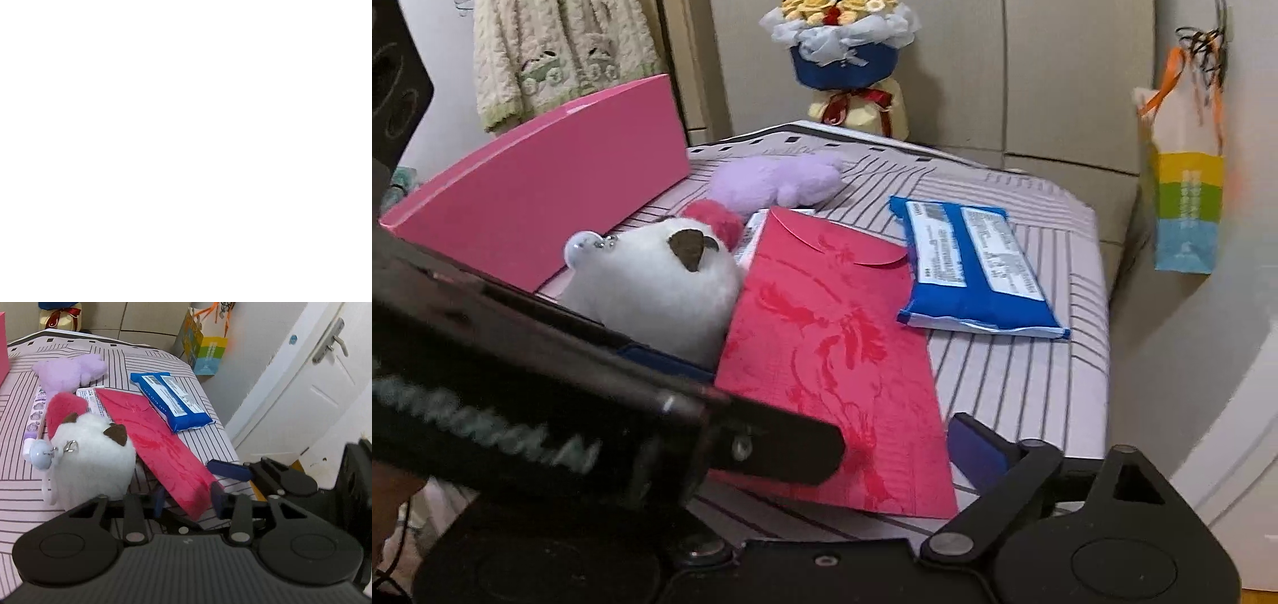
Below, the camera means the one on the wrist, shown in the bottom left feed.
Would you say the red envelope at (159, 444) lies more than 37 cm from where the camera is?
No.

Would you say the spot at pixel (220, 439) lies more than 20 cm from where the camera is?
Yes.

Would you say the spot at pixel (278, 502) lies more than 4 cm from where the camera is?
Yes.

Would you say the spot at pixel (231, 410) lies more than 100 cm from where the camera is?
No.

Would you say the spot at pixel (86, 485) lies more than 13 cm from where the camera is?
No.

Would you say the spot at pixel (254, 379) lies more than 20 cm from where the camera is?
Yes.

